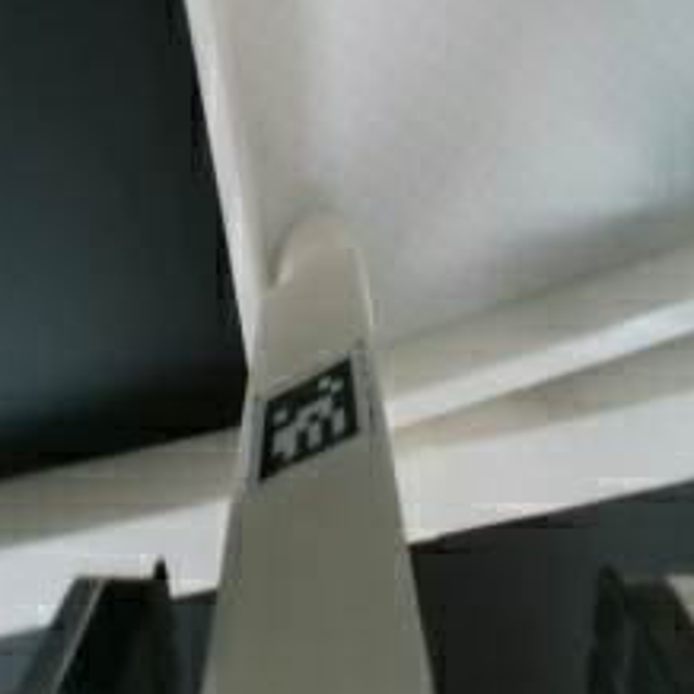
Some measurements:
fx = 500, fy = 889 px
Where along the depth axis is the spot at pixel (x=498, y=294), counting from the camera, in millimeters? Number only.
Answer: 193
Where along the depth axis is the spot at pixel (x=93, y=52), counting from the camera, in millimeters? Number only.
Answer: 166
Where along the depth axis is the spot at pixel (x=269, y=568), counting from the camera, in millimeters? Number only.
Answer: 87
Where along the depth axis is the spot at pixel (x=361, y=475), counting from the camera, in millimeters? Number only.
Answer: 93
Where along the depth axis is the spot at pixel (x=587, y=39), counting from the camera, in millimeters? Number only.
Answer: 174
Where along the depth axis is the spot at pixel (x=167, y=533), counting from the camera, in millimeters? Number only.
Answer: 171
